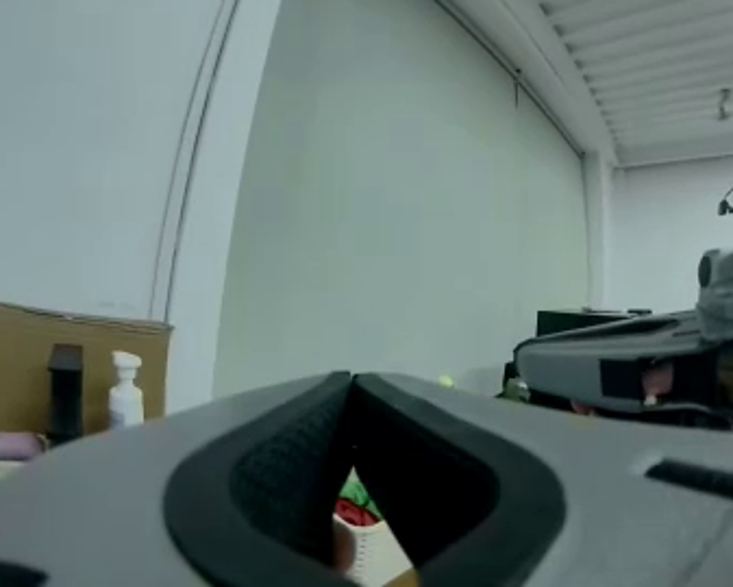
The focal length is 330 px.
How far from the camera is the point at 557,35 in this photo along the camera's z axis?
72.07 inches

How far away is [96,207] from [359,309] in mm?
815

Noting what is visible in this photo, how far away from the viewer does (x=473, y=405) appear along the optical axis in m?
0.091

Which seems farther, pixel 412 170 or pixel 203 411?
pixel 412 170

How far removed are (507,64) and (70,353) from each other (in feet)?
8.711

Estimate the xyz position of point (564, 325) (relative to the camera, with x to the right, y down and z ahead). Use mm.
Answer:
(787, 152, 1232)

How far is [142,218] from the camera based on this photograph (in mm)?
501

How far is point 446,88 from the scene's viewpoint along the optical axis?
1371mm

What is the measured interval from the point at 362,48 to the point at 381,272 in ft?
2.787

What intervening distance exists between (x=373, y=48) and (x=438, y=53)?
0.493 meters

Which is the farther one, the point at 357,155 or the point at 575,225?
the point at 575,225

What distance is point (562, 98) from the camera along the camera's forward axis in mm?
2317

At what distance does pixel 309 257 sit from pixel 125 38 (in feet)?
2.360

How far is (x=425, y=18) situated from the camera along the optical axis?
4.064 ft

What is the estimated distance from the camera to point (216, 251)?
1.887ft

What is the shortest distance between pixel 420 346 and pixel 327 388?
4.201ft

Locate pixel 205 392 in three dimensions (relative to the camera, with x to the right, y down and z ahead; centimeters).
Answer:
(-30.0, 19.8, 59.2)

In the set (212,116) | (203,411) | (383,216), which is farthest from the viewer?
(383,216)

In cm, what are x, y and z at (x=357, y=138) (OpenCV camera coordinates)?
(-2.7, -52.8, 102.7)

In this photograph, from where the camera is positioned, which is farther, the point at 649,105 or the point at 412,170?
the point at 649,105

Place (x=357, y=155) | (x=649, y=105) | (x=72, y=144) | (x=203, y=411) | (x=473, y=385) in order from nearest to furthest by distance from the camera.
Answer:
(x=203, y=411), (x=72, y=144), (x=357, y=155), (x=473, y=385), (x=649, y=105)

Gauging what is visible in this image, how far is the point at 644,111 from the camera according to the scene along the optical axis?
8.756 ft

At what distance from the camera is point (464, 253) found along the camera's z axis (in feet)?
5.000
